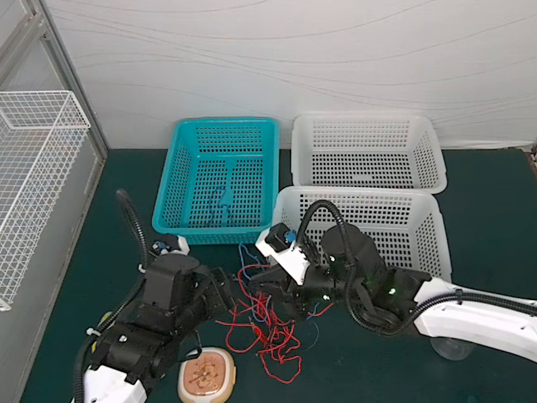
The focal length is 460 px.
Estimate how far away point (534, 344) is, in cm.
48.2
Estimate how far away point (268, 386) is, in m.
0.852
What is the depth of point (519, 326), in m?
0.500
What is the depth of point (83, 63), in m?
1.065
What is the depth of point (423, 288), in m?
0.601
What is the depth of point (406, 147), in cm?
122.5
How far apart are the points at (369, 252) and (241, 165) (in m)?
0.667
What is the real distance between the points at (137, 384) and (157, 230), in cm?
48.7
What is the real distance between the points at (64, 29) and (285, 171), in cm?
57.6
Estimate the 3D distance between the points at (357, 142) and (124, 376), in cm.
86.6
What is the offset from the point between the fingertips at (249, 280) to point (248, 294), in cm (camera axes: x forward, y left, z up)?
7.0, 1.1, -3.7
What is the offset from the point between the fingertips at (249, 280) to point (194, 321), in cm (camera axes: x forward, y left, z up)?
-10.3, 6.5, -3.8
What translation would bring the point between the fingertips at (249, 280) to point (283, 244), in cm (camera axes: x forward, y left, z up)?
-9.8, -6.0, 7.1
